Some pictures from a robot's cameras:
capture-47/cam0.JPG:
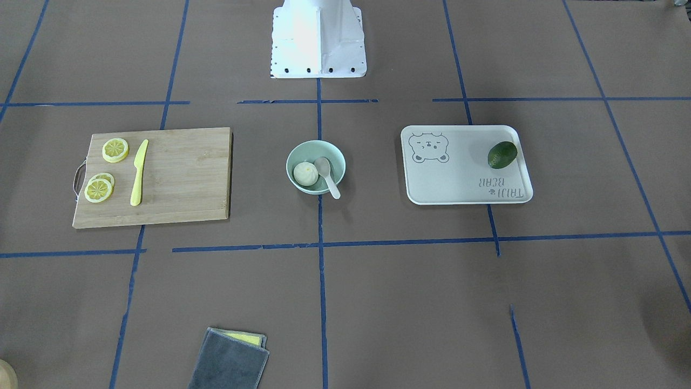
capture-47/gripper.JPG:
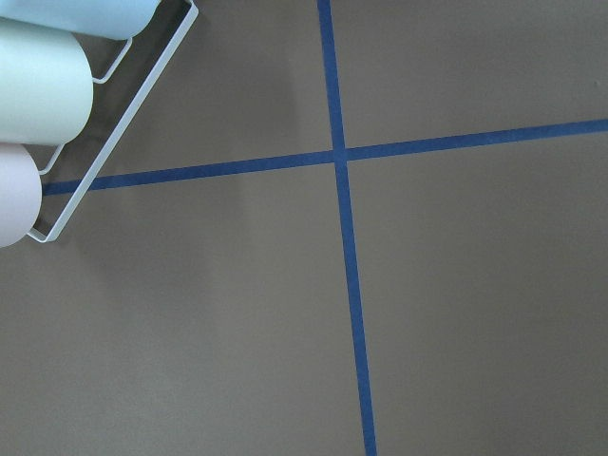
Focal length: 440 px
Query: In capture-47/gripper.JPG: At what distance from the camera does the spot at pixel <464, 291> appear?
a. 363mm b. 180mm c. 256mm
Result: a
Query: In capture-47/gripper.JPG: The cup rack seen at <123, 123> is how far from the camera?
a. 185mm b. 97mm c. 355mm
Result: c
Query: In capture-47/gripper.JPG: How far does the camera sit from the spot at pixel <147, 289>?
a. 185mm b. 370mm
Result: b
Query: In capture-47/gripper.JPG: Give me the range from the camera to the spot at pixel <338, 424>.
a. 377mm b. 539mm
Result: a
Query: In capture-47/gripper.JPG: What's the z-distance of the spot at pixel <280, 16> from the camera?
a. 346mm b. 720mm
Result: a
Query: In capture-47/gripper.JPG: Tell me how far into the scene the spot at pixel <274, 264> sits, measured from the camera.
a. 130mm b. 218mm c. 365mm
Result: c
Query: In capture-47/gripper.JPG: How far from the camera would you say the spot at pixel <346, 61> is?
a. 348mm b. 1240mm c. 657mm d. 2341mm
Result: a
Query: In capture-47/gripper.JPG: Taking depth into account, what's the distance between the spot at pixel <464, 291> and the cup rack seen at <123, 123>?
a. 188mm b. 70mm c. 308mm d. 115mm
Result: c
